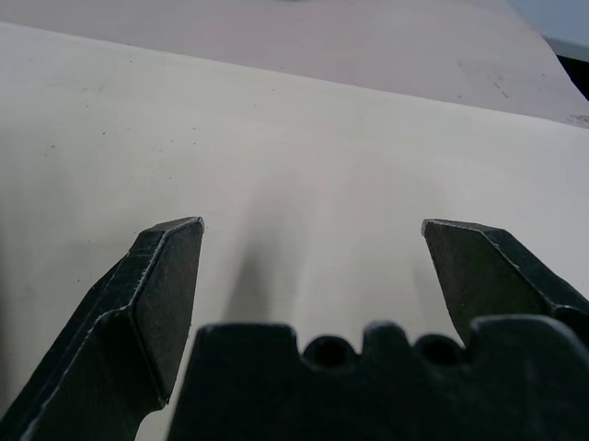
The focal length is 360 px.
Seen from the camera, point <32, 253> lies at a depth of 125 millimetres.
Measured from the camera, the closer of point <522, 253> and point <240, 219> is point <522, 253>.
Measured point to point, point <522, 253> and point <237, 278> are 87 millimetres apart.
